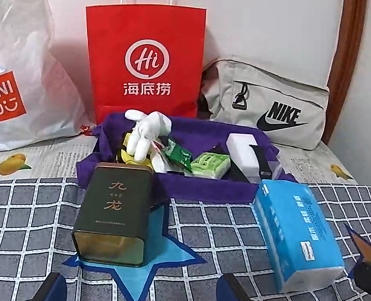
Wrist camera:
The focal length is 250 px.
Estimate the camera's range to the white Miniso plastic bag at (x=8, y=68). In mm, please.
328 millimetres.
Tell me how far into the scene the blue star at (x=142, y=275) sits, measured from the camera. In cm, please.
25.8 centimetres, roughly.
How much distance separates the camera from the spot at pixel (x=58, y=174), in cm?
Approximately 39.0 centimetres.
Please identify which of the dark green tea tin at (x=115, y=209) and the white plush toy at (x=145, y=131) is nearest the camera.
The dark green tea tin is in front.
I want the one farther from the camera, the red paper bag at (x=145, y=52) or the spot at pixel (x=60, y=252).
That would be the red paper bag at (x=145, y=52).
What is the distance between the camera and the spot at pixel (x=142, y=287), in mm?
243 millimetres or so.
